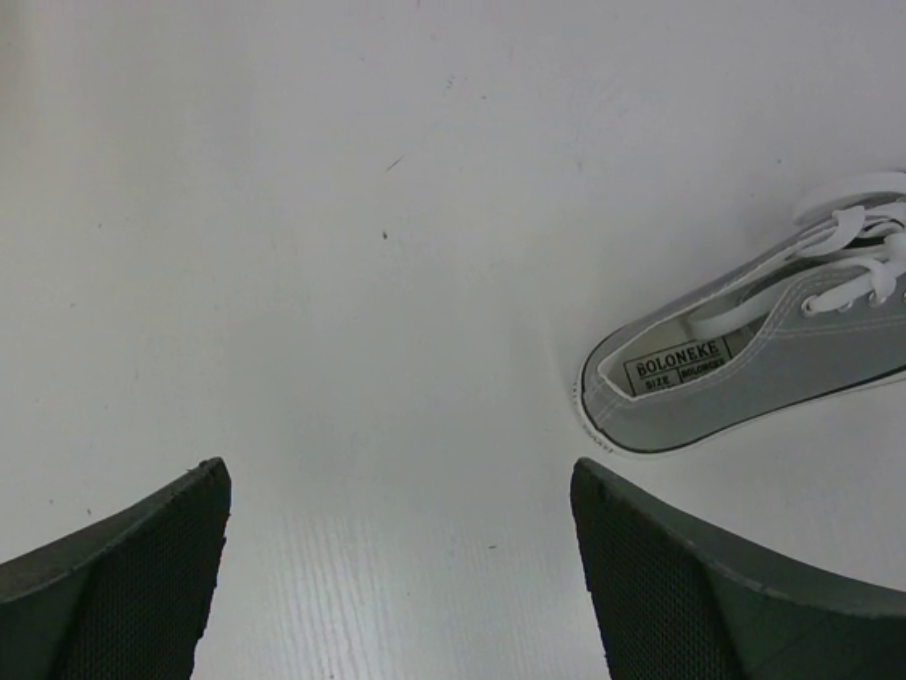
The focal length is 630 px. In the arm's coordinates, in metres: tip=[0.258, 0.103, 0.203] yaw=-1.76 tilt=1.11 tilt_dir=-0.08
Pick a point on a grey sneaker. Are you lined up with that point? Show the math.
Grey sneaker: pixel (816, 320)
Going straight down, the gripper lands at: (482, 506)
Offset right in the image ≈ 0.147 m
Offset up in the image ≈ 0.070 m
Image right, in the arm's axes = (cos(yaw), sin(yaw)) = (cos(-1.76), sin(-1.76)) = (-0.188, -0.982)
Image up, in the arm's axes = (-sin(yaw), cos(yaw)) = (0.982, -0.188)
Move = offset right · image right + offset up · image up = 0.147 · (-0.188, -0.982) + 0.070 · (0.982, -0.188) = (0.041, -0.158) m
Target = tip + move = (0.258, 0.103) + (0.041, -0.158) = (0.299, -0.055) m
Length of the move = √(0.041² + (-0.158)²) = 0.163 m
Lined up (within 0.02 m)? 0.163 ≥ 0.02, so no
